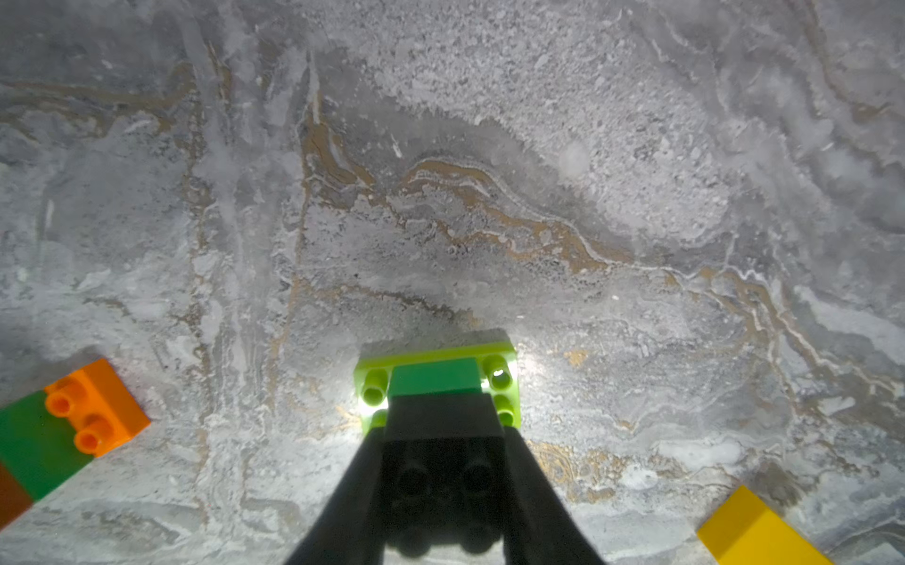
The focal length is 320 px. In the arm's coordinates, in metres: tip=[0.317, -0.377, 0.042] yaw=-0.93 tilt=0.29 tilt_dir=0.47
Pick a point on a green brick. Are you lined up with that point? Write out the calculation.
Green brick: at (432, 379)
Going straight down, the gripper lands at: (446, 445)
Gap right in the image ≈ -0.003 m
Gap up in the image ≈ 0.014 m
Image right, in the arm's axes = (cos(yaw), sin(yaw)) = (cos(-0.93), sin(-0.93)) = (0.598, -0.802)
Image up, in the arm's axes = (-sin(yaw), cos(yaw)) = (0.802, 0.598)
Move = gap right × image right + gap up × image up = -0.003 × (0.598, -0.802) + 0.014 × (0.802, 0.598) = (0.009, 0.011) m
Goal = tip + move = (0.317, -0.377) + (0.009, 0.011) = (0.326, -0.366) m
Distance to move = √(0.009² + 0.011²) = 0.014 m
Lined up (within 0.02 m)? 0.014 < 0.02, so yes
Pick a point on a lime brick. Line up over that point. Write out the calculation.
Lime brick: at (500, 377)
Going straight down, the gripper lands at: (446, 445)
Gap right in the image ≈ 0.022 m
Gap up in the image ≈ 0.009 m
Image right, in the arm's axes = (cos(yaw), sin(yaw)) = (cos(-0.93), sin(-0.93)) = (0.598, -0.802)
Image up, in the arm's axes = (-sin(yaw), cos(yaw)) = (0.802, 0.598)
Move = gap right × image right + gap up × image up = 0.022 × (0.598, -0.802) + 0.009 × (0.802, 0.598) = (0.020, -0.012) m
Goal = tip + move = (0.317, -0.377) + (0.020, -0.012) = (0.337, -0.389) m
Distance to move = √(0.020² + (-0.012)²) = 0.023 m
Lined up before the move (within 0.02 m)? 0.023 ≥ 0.02, so no
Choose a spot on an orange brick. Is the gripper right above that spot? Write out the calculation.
Orange brick: at (97, 406)
Going straight down, the gripper lands at: (446, 445)
Gap right in the image ≈ -0.127 m
Gap up in the image ≈ 0.000 m
Image right, in the arm's axes = (cos(yaw), sin(yaw)) = (cos(-0.93), sin(-0.93)) = (0.598, -0.802)
Image up, in the arm's axes = (-sin(yaw), cos(yaw)) = (0.802, 0.598)
Move = gap right × image right + gap up × image up = -0.127 × (0.598, -0.802) + 0.000 × (0.802, 0.598) = (-0.076, 0.102) m
Goal = tip + move = (0.317, -0.377) + (-0.076, 0.102) = (0.241, -0.275) m
Distance to move = √((-0.076)² + 0.102²) = 0.127 m
Lined up (within 0.02 m)? 0.127 ≥ 0.02, so no
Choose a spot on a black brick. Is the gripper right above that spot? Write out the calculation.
Black brick: at (441, 469)
Going straight down, the gripper lands at: (446, 445)
Gap right in the image ≈ -0.002 m
Gap up in the image ≈ 0.006 m, ignoring height (the point only appears below the landing spot because of the viewpoint)
Image right, in the arm's axes = (cos(yaw), sin(yaw)) = (cos(-0.93), sin(-0.93)) = (0.598, -0.802)
Image up, in the arm's axes = (-sin(yaw), cos(yaw)) = (0.802, 0.598)
Move = gap right × image right + gap up × image up = -0.002 × (0.598, -0.802) + 0.006 × (0.802, 0.598) = (0.004, 0.005) m
Goal = tip + move = (0.317, -0.377) + (0.004, 0.005) = (0.321, -0.372) m
Distance to move = √(0.004² + 0.005²) = 0.006 m
Lined up (within 0.02 m)? 0.006 < 0.02, so yes
